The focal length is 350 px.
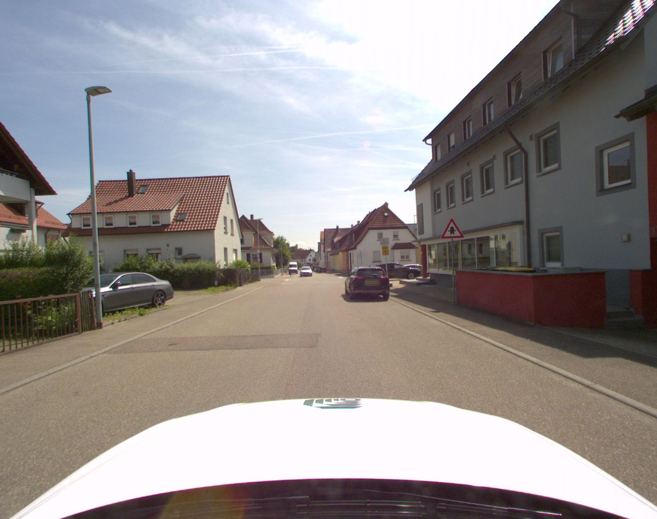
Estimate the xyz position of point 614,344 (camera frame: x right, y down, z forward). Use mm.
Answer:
(4974, 1458, 6136)

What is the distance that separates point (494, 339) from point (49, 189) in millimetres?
23908

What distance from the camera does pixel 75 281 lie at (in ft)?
32.3

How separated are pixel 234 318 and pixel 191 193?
22.1 m

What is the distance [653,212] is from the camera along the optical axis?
831cm

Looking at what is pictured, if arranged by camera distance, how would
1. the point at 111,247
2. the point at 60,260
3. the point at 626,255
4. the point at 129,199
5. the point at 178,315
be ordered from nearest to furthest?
1. the point at 626,255
2. the point at 60,260
3. the point at 178,315
4. the point at 111,247
5. the point at 129,199

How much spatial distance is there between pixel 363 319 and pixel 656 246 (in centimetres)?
726

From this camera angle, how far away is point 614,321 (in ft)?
27.2

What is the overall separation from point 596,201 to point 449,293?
725 cm

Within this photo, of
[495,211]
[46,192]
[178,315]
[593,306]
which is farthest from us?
[46,192]

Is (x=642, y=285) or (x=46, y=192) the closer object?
(x=642, y=285)

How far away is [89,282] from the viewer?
34.3 feet

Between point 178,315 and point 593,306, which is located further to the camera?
point 178,315

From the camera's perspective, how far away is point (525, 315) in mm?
8560

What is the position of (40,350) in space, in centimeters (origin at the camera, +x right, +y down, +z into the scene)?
(-579, 180, 701)

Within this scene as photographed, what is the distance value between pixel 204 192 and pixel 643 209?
2848 centimetres

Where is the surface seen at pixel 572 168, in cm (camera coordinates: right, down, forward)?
(738, -271, 1075)

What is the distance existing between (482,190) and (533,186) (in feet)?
11.8

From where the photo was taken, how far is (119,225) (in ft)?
88.6

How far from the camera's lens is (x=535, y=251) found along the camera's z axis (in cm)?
1255

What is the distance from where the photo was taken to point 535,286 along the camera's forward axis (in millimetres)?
8211

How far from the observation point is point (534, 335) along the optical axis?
709 cm

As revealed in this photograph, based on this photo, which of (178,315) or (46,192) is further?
(46,192)
